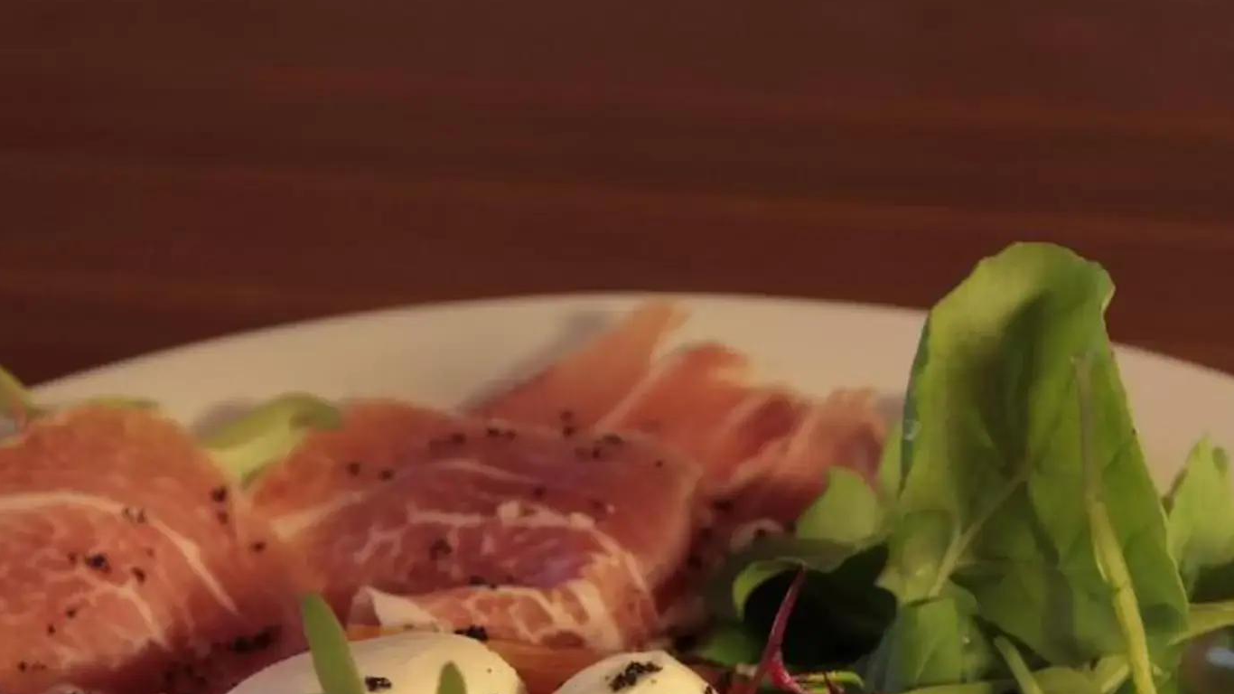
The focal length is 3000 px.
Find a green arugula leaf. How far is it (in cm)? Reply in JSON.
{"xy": [1031, 472], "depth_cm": 36.5}
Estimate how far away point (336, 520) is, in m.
0.403
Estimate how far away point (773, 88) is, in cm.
60.4
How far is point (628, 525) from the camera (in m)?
0.393
